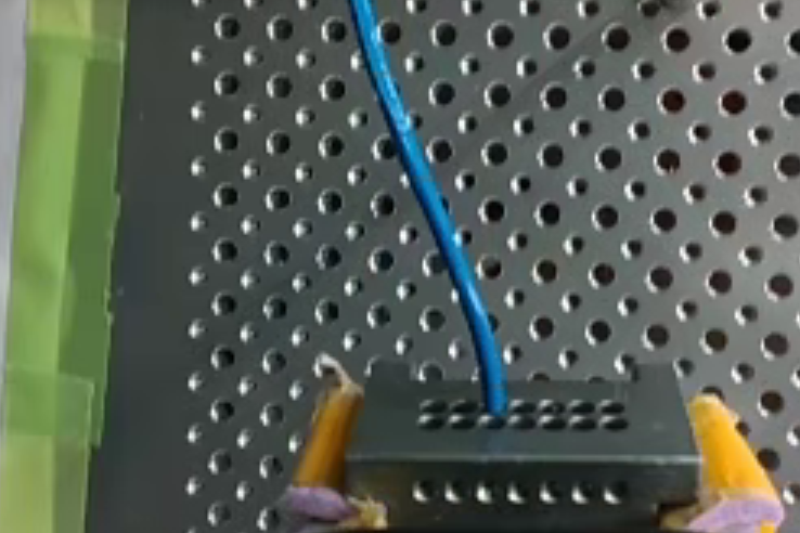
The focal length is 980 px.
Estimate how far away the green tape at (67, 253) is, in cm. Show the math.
Real span ≈ 3.7 cm
Opposite edges: (13, 249), (107, 256)
Span in the image = √((107 − 13)² + (256 − 249)²) = 94 px
Distance = focal length × real span / span in the image = 980 × 3.7 / 94 = 38.6 cm
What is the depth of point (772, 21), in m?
0.319
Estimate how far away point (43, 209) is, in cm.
36.6
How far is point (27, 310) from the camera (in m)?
0.371
